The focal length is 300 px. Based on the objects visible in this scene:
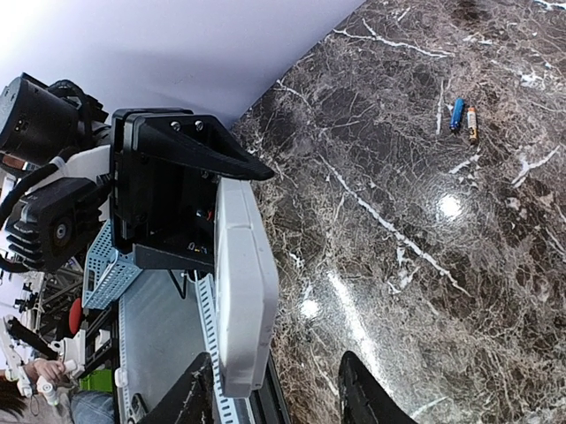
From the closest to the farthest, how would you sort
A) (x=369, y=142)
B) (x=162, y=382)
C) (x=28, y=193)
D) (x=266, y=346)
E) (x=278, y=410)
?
(x=266, y=346)
(x=28, y=193)
(x=278, y=410)
(x=369, y=142)
(x=162, y=382)

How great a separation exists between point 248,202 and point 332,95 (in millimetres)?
393

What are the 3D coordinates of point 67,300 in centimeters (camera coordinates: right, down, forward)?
(-230.2, 98.0, 273.1)

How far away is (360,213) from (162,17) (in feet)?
1.656

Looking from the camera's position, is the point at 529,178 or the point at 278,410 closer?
the point at 529,178

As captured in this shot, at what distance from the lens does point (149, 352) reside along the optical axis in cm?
55.7

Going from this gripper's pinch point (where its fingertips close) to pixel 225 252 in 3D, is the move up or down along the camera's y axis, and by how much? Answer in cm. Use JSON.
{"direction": "up", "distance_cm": 3.9}

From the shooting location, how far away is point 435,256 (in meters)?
0.271

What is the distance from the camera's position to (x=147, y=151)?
0.159 metres

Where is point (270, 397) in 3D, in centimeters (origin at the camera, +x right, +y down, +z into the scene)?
(-0.6, 23.5, 33.5)

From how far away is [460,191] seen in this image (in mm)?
274

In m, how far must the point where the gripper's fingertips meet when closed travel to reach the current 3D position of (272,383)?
0.297

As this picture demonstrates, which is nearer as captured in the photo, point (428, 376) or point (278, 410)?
point (428, 376)

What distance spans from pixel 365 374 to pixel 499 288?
0.226 meters

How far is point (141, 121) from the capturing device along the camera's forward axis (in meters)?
0.153

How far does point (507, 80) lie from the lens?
10.29 inches

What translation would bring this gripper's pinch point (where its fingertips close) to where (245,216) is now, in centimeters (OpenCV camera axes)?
(-1.2, -5.0, 2.1)

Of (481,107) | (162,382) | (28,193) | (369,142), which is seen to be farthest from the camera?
(162,382)

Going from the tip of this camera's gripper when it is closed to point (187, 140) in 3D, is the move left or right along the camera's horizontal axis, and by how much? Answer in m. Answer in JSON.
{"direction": "left", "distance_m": 0.048}

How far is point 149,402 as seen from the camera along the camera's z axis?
0.495 metres

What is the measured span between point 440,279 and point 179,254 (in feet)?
0.777

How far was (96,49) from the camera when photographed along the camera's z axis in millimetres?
473

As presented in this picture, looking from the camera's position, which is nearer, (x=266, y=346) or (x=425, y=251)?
(x=266, y=346)

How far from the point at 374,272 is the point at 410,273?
0.137 feet

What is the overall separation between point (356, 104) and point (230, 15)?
1.043 ft

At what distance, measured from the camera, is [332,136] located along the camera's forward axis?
16.87 inches

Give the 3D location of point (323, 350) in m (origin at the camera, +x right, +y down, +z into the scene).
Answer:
(0.055, 0.156, 0.316)
